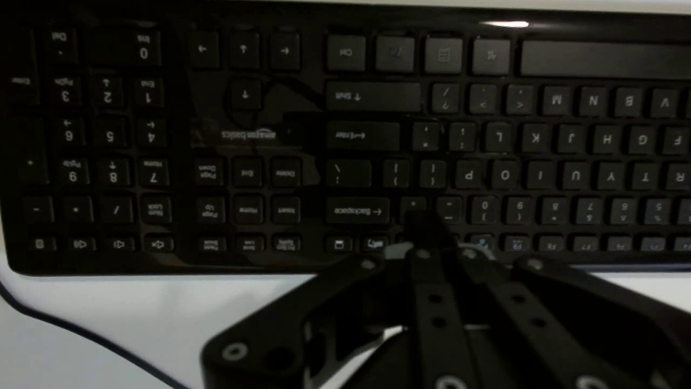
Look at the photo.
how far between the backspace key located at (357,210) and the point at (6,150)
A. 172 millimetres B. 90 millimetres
A.

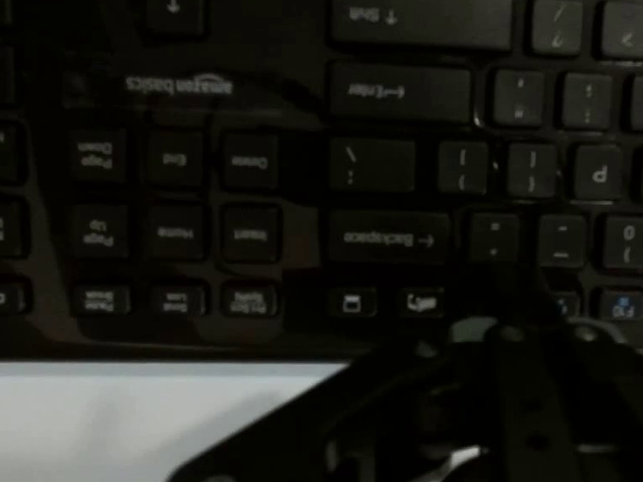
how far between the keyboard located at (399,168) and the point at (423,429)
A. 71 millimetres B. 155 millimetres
A.

